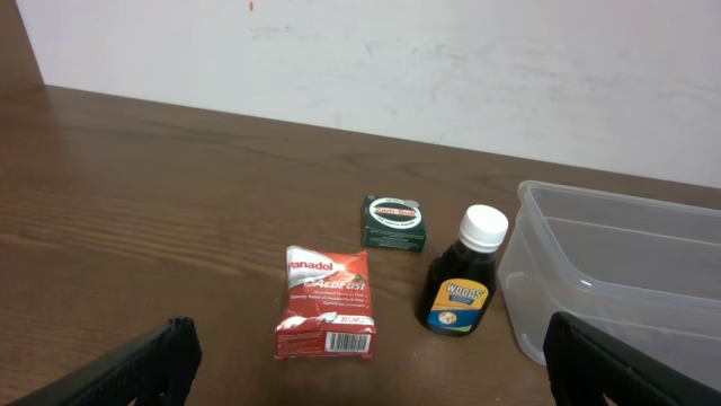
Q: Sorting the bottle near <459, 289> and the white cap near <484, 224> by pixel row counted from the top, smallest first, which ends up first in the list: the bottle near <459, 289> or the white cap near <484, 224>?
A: The white cap.
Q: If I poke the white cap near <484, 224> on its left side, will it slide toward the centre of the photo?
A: No.
